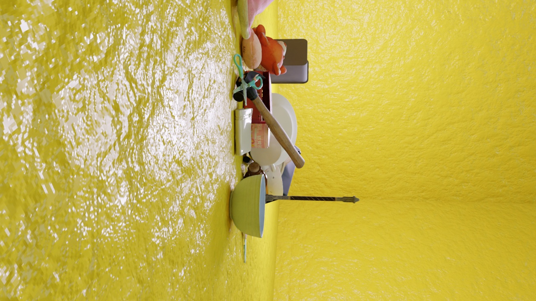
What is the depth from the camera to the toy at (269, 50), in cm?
112.5
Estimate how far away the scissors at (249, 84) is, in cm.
89.7
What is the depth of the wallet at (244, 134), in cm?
95.9
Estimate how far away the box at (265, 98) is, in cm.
113.2
